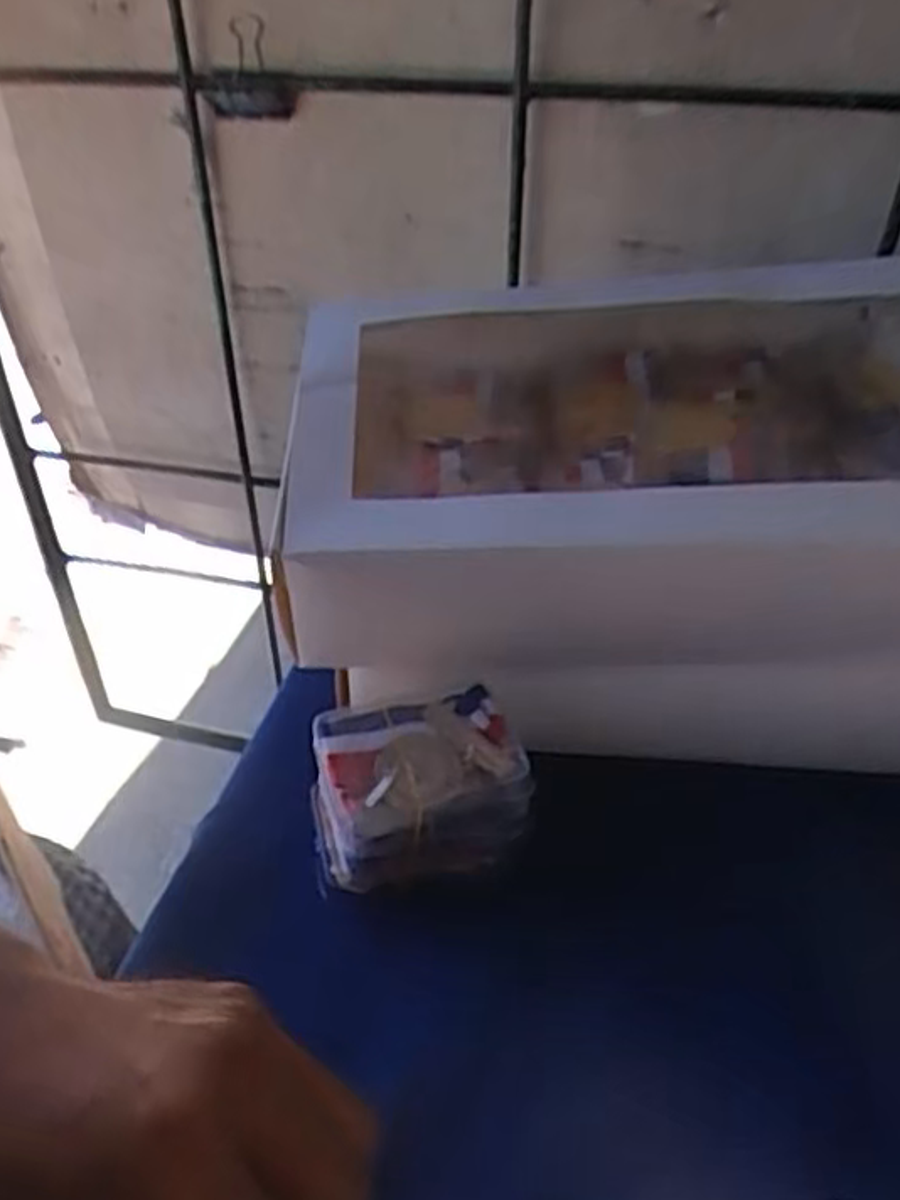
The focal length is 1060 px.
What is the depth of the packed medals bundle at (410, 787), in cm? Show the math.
Endpoints: (313, 806), (530, 768)
Real size ~ 9.1 cm
Apparent size = sqrt((530 - 313)**2 + (806 - 768)**2) = 220 px
Distance from the camera = focal length * real size / apparent size = 1060 * 9.1 / 220 = 43.8 cm
